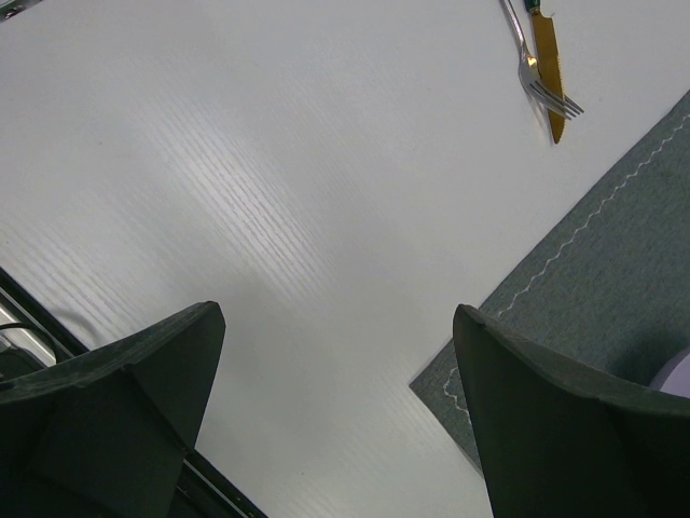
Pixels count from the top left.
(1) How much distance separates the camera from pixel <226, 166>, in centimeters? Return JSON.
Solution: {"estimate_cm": 27.8}
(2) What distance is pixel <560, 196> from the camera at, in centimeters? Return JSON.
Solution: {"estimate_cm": 38.1}
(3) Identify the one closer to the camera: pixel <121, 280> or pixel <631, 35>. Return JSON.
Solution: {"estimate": "pixel <121, 280>"}
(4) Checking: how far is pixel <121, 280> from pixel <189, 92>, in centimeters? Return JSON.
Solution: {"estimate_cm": 12.6}
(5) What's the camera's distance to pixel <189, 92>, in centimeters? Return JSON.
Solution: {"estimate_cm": 26.8}
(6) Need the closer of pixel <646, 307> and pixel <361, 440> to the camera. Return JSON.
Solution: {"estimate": "pixel <361, 440>"}
